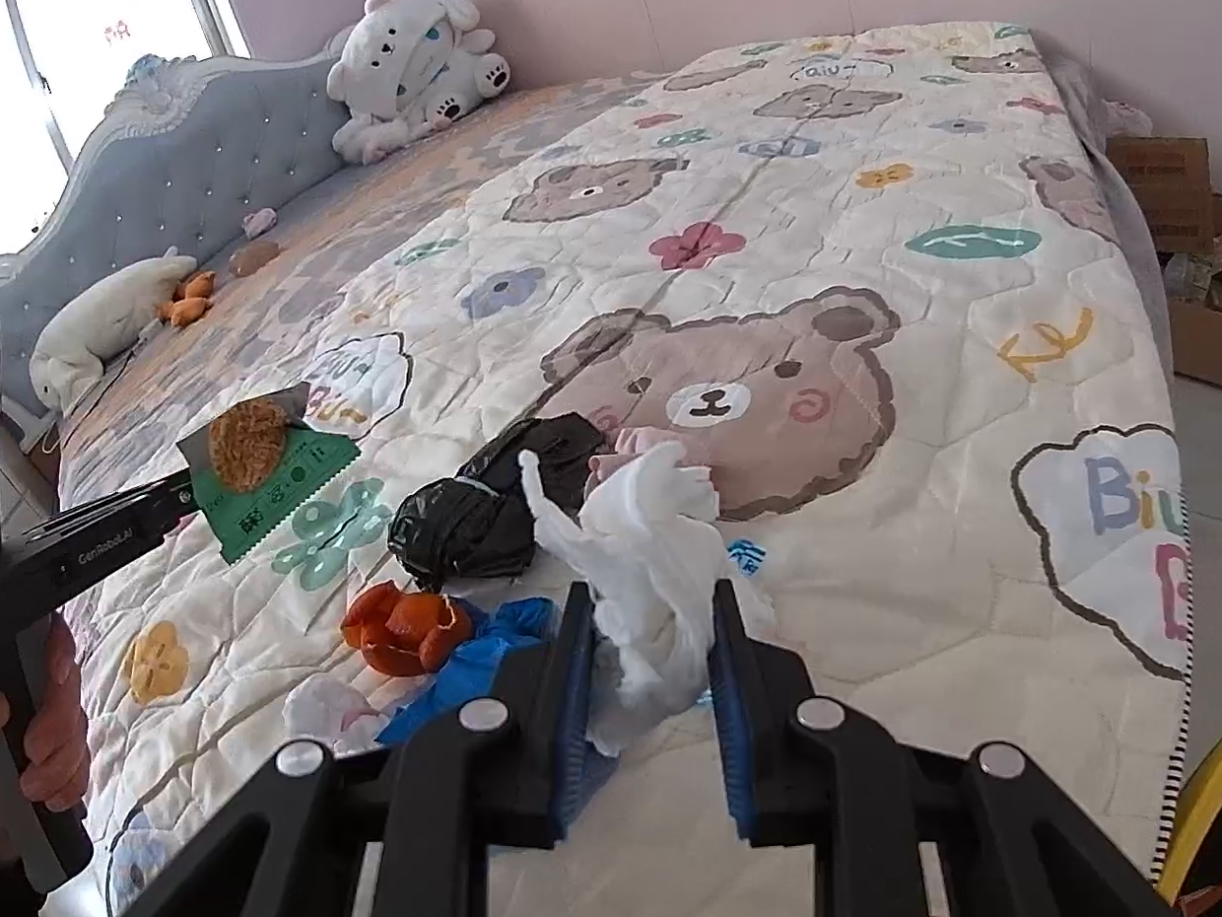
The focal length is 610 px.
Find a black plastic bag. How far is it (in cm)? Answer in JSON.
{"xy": [472, 524], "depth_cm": 27.4}
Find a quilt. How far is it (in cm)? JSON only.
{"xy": [846, 495], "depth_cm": 26.4}
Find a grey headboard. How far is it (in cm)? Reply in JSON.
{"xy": [186, 169], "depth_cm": 134.3}
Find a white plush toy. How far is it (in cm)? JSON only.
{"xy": [413, 70], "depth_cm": 164.4}
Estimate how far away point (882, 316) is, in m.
0.352
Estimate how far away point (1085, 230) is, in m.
0.375
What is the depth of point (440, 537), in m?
0.270
